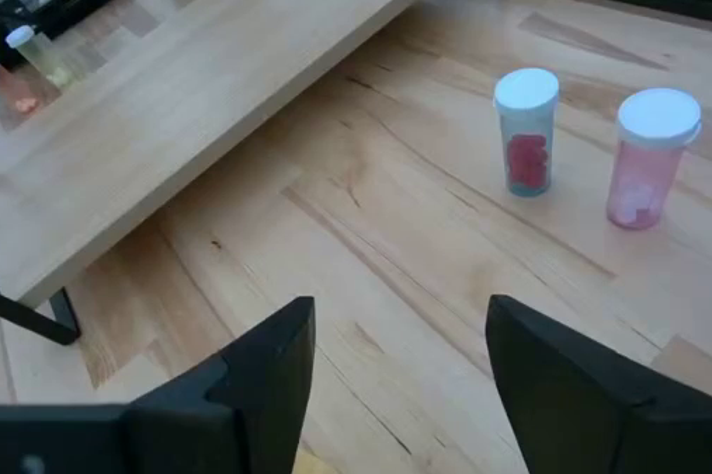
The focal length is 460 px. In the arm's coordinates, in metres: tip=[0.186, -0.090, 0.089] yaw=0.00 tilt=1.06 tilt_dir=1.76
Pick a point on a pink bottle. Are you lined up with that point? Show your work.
Pink bottle: pixel (650, 156)
Where the gripper would land, going straight down: (471, 431)
Offset right in the picture ~ 0.087 m
Offset up in the picture ~ 0.079 m
Picture right, in the arm's axes = (cos(yaw), sin(yaw)) = (cos(0.00), sin(0.00)) = (1.000, 0.000)
Picture up, in the arm's axes = (-sin(yaw), cos(yaw)) = (0.000, 1.000)
Move = offset right * picture right + offset up * picture up = 0.087 * (1.000, 0.000) + 0.079 * (0.000, 1.000) = (0.087, 0.079) m
Target = tip + move = (0.186, -0.090) + (0.087, 0.079) = (0.273, -0.011) m
Distance to move = sqrt(0.087**2 + 0.079**2) = 0.118 m
Lined up (within 0.02 m)? 0.118 >= 0.02, so no
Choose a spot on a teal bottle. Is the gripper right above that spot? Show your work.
Teal bottle: pixel (524, 129)
Where the gripper would land, going straight down: (471, 431)
Offset right in the picture ~ 0.047 m
Offset up in the picture ~ 0.110 m
Picture right, in the arm's axes = (cos(yaw), sin(yaw)) = (cos(0.00), sin(0.00)) = (1.000, 0.000)
Picture up, in the arm's axes = (-sin(yaw), cos(yaw)) = (0.000, 1.000)
Move = offset right * picture right + offset up * picture up = 0.047 * (1.000, 0.000) + 0.110 * (0.000, 1.000) = (0.047, 0.110) m
Target = tip + move = (0.186, -0.090) + (0.047, 0.110) = (0.233, 0.020) m
Distance to move = sqrt(0.047**2 + 0.110**2) = 0.120 m
Lined up (within 0.02 m)? 0.120 >= 0.02, so no
